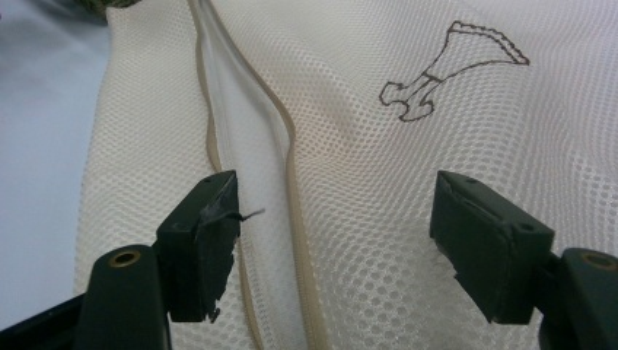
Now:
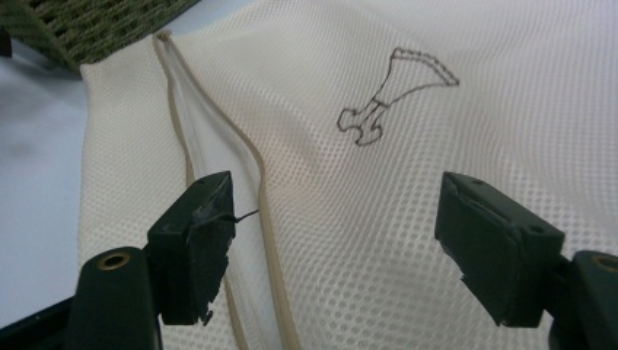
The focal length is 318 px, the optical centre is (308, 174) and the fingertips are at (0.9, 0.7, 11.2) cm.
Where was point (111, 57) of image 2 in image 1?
[140, 4]
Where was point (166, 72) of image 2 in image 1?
[197, 24]
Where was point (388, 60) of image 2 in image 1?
[445, 33]
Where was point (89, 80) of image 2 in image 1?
[114, 25]
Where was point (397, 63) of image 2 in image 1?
[455, 37]
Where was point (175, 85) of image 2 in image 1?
[205, 38]
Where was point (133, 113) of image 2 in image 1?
[156, 62]
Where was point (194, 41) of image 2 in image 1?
out of view
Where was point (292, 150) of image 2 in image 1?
[327, 119]
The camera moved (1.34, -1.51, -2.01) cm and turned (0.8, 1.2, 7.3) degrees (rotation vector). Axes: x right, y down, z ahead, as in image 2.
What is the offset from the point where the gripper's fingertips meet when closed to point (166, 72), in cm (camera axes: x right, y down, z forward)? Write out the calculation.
In image 1: (197, 24)
Lens distortion: small
Without the rotation = (197, 24) rotated by (-0.8, -1.2, -7.3) degrees = (172, 44)
Shift in y = 44 − 72 = -28 px
Pixels from centre = 44 − 174 = -130 px
Depth = (focal length × move down − pixels from centre × move ahead) ÷ shift = (318 × (-1.51) − (-130) × (-2.01)) ÷ (-28) = (-480.18 − 261.3) ÷ (-28) = -741.48 ÷ (-28) = 26.5 cm
Right of the camera = (x − centre x) × depth ÷ focal length = (166 − 308) × 26.5 ÷ 318 = -11.8 cm
Down from the camera = (y − centre y) × depth ÷ focal length = (72 − 174) × 26.5 ÷ 318 = -8.5 cm
Offset = (right, down, depth) − fingertips = (-11.8, -8.5, 26.5) − (0.9, 0.7, 11.2) = (-12.7, -9.2, 15.3) cm
If I closed now, would that point be between the fingertips? no
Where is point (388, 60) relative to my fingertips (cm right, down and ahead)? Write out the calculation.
In image 1: (445, 33)
Lens distortion: small
Without the rotation = (445, 33) rotated by (-0.8, -1.2, -7.3) degrees = (418, 24)
Shift in y = 24 − 60 = -36 px
Pixels from centre = 24 − 174 = -150 px
Depth = (focal length × move down − pixels from centre × move ahead) ÷ shift = (318 × (-1.51) − (-150) × (-2.01)) ÷ (-36) = (-480.18 − 301.5) ÷ (-36) = -781.68 ÷ (-36) = 21.7 cm
Right of the camera = (x − centre x) × depth ÷ focal length = (388 − 308) × 21.7 ÷ 318 = 5.5 cm
Down from the camera = (y − centre y) × depth ÷ focal length = (60 − 174) × 21.7 ÷ 318 = -7.8 cm
Offset = (right, down, depth) − fingertips = (5.5, -7.8, 21.7) − (0.9, 0.7, 11.2) = (4.6, -8.5, 10.5) cm
If I closed now, would that point be between the fingertips? no
